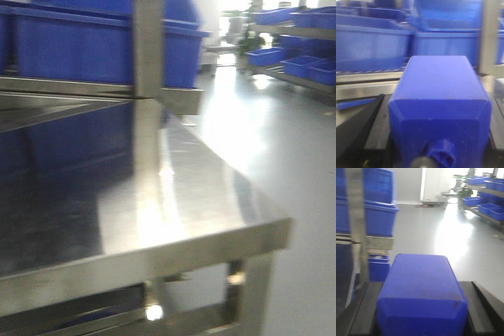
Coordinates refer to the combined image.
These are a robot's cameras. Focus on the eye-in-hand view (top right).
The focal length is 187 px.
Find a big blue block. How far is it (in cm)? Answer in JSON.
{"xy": [440, 99], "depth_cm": 7.8}
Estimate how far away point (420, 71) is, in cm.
10.9
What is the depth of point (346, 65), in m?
0.654
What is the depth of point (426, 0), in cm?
93.9
